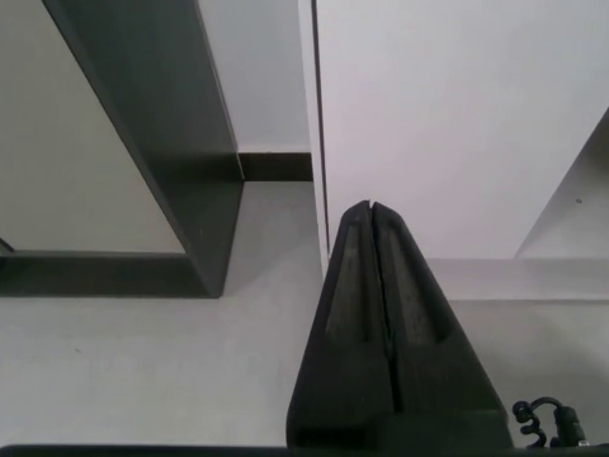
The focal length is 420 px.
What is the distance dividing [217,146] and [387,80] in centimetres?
37.6

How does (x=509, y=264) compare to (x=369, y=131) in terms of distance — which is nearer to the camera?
(x=369, y=131)

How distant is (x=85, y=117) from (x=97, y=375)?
0.396 m

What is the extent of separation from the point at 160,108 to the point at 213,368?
35.7 cm

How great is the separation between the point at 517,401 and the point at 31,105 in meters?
0.639

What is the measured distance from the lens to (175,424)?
558mm

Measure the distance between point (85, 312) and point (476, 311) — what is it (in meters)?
0.600

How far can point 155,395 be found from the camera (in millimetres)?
583

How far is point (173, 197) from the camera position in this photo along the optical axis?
487 mm

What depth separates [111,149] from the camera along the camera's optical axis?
16.01 inches

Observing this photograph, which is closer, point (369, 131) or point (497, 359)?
point (369, 131)

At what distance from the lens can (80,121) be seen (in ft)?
1.253

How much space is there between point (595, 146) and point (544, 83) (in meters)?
0.365

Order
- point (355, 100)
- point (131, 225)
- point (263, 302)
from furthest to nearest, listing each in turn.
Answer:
point (263, 302), point (131, 225), point (355, 100)

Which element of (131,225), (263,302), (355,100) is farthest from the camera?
(263,302)

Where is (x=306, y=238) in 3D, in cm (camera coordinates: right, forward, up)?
(0.4, 71.5, -1.7)

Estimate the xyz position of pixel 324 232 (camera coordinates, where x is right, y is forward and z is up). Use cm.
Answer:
(2.4, 49.3, -0.6)

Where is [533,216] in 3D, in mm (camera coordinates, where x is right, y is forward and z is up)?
(249, 432, 13)

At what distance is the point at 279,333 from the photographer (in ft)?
2.028

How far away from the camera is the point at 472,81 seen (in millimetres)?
315

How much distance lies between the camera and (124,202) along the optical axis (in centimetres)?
47.1

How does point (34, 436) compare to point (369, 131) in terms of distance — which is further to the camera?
point (34, 436)

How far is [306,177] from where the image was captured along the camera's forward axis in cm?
78.8
